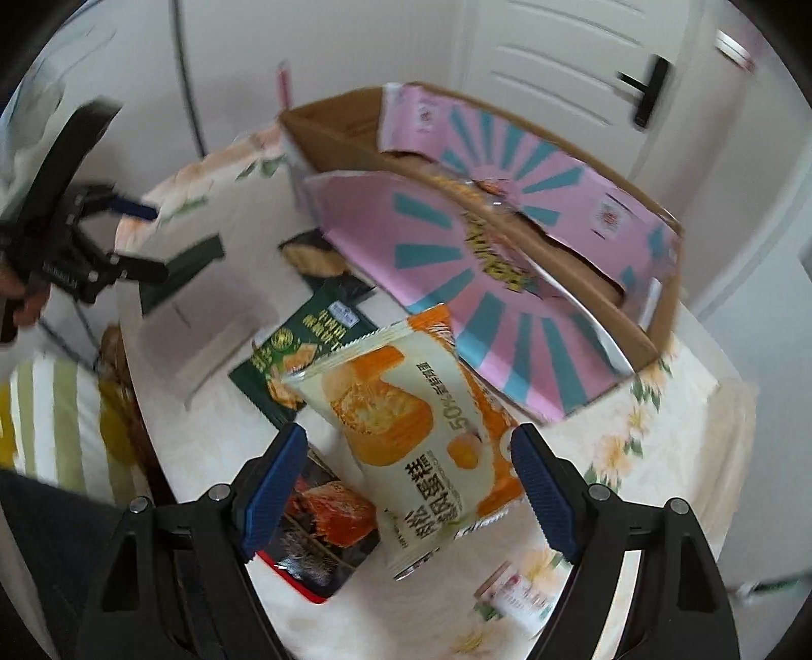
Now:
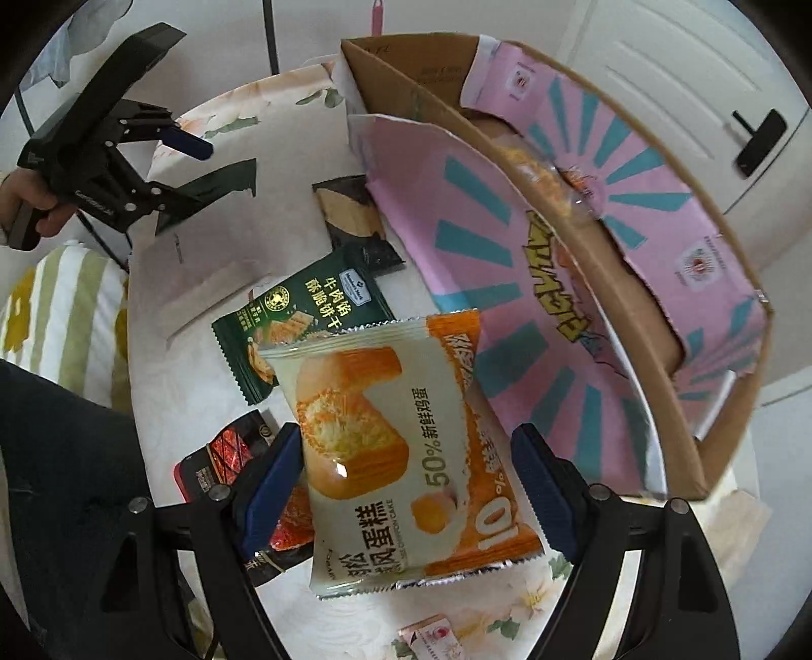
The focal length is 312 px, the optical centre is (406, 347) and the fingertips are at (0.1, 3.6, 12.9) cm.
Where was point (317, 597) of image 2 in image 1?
[394, 580]
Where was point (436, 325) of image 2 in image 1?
[416, 323]
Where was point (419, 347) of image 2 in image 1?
[410, 338]
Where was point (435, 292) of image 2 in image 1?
[405, 304]
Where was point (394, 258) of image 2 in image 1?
[364, 287]
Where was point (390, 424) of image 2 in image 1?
[409, 393]
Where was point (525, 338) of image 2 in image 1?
[487, 307]
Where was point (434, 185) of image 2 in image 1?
[383, 219]
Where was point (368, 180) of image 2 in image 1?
[324, 232]
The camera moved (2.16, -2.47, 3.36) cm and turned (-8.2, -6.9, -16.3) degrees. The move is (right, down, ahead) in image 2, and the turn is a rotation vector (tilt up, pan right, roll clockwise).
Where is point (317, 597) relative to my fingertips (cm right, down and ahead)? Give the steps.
In image 1: (394, 580)
Lens distortion: too large to triangulate
Depth by eye ~ 11.7 cm
Right of the camera ~ -4.6 cm
Down from the camera ~ 12.9 cm
From the fingertips = (right, down, depth) - fingertips = (-4.6, 12.9, 11.7) - (0.1, 3.6, 12.9) = (-4.7, 9.3, -1.2) cm
Between the fingers? no
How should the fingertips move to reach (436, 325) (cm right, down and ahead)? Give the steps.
In image 1: (416, 323)
Lens distortion: small
Corrected for the turn = (416, 323) rotated by (8.2, 6.9, 16.3) degrees = (467, 287)
Disparity in y = 287 - 325 = -38 px
Pixels from centre = 287 - 347 = -60 px
Depth = (focal length * move down - pixels from centre * move ahead) / disparity = (312 * (-2.47) - (-60) * 3.36) / (-38) = (-770.64 - (-201.6)) / (-38) = -569.04 / (-38) = 15.0 cm
Right of the camera = (x - centre x) * depth / focal length = (436 - 406) * 15.0 / 312 = 1.4 cm
Down from the camera = (y - centre y) * depth / focal length = (325 - 347) * 15.0 / 312 = -1.1 cm
From the fingertips = (right, down, depth) - fingertips = (1.4, -1.1, 15.0) - (0.1, 3.6, 12.9) = (1.3, -4.7, 2.1) cm
Between the fingers? no
